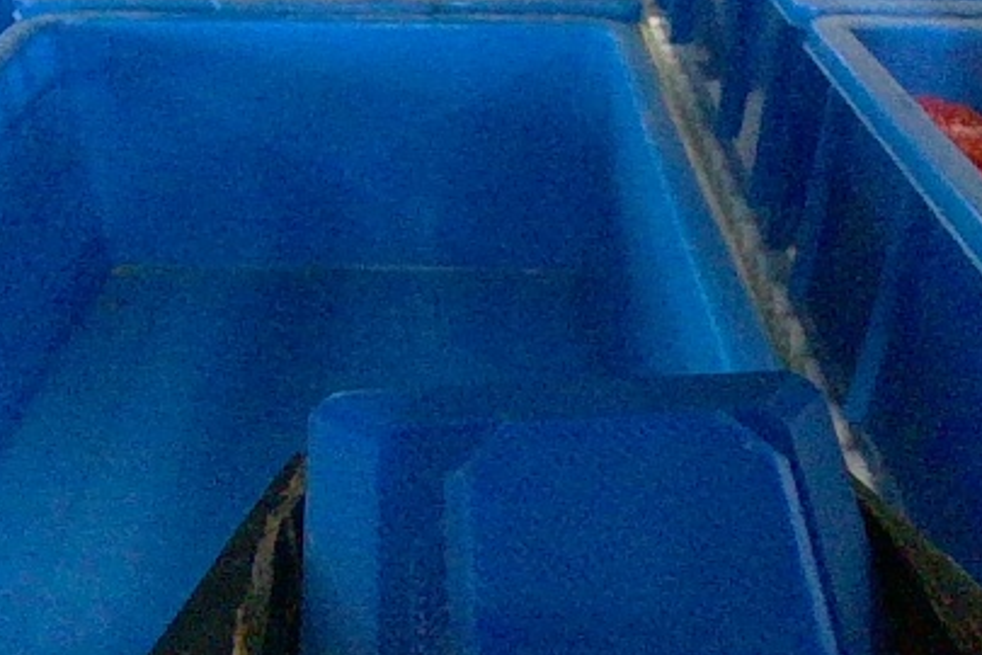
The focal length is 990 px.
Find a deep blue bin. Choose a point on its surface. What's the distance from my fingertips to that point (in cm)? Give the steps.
Where the fingertips would meet: at (554, 489), depth: about 10.0 cm
Deep blue bin: at (585, 600), depth: about 7.1 cm
Forward = object depth - fingertip depth = 7.1 - 10.0 = -2.9 cm
Right of the fingertips: about 0.0 cm
Down from the fingertips: about 0.1 cm
Straight-line distance = sqrt(forward^2 + right^2 + down^2) = sqrt((-2.9)^2 + 0.0^2 + 0.1^2) = 2.9 cm
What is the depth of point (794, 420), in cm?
8.1
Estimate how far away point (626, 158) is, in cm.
45.1
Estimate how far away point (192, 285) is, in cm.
57.7
